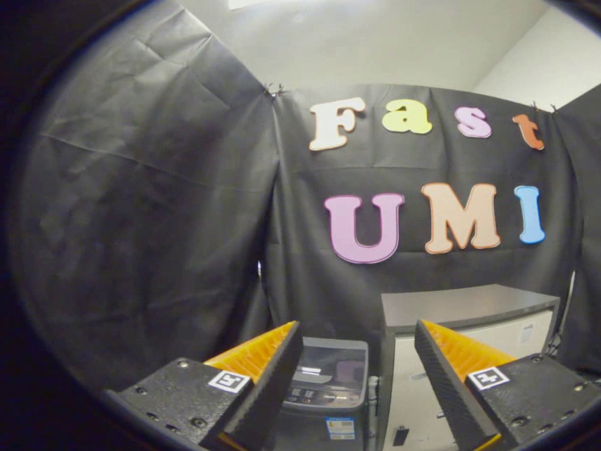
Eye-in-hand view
> So how far away from us is the spot at 431,235 in this picture? Round it.
73 cm
> does the camera sit more than 62 cm from the spot at 335,196
yes
> If you measured from the camera, how much farther would the spot at 515,84 be than the spot at 518,310? Round it.
57 cm
> The spot at 490,204 and the spot at 301,104: which one is nearer to the camera?
the spot at 490,204
> Determine the distance from the spot at 368,87 to the spot at 335,196. Round it.
69 cm
> From this vantage point, how far off is the spot at 368,87? Round it.
93 cm
